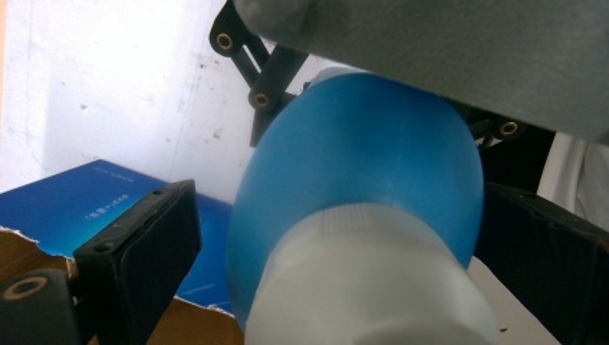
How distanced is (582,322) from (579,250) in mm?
14

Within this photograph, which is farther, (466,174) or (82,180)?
(82,180)

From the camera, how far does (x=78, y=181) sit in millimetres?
312

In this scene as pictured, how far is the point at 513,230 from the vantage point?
7.7cm

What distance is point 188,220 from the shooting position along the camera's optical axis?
0.093 metres

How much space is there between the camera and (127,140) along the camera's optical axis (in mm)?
364

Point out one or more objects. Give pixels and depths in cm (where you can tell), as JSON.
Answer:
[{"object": "white cap", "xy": [374, 281]}, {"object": "blue shoulder", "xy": [359, 157], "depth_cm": 6.2}]

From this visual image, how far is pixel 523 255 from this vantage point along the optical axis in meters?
0.075

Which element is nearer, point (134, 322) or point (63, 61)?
point (134, 322)

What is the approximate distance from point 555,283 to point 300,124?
0.066 metres

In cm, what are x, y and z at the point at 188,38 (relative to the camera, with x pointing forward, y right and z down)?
(32.4, -12.0, -14.0)

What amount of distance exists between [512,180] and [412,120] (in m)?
0.387

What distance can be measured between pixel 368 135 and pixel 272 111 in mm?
46

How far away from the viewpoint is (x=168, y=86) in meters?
0.341

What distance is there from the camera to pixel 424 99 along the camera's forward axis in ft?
0.236

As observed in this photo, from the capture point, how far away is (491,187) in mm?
85

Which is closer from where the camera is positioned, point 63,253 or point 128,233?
point 128,233

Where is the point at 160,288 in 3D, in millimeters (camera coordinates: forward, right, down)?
(77, -35, 29)
